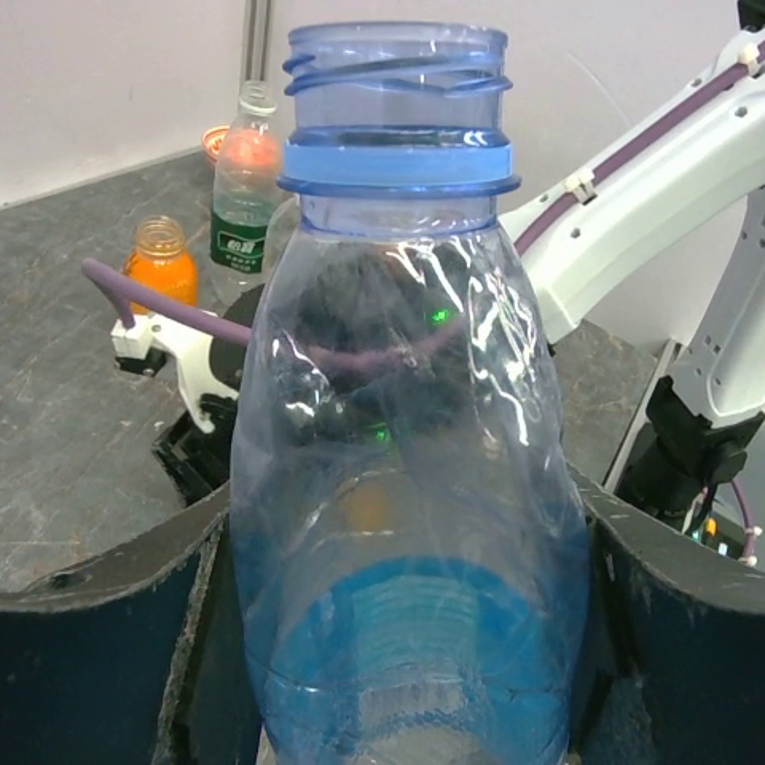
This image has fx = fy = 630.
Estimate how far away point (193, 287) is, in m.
0.58
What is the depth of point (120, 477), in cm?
48.7
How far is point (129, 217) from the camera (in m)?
0.74
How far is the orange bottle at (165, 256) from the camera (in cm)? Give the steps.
Physical span ≈ 5.3 cm
Edges: (136, 246), (196, 267)
Span in pixels = sqrt((196 - 136)^2 + (267 - 246)^2) = 64 px
Depth = focal length * physical span / span in pixels = 630 * 5.3 / 64 = 52.2 cm
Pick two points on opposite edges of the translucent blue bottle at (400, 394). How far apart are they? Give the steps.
Physical span ≈ 4.8 cm
Edges: (241, 394), (558, 394)
Span in pixels = 558 - 241 = 317 px
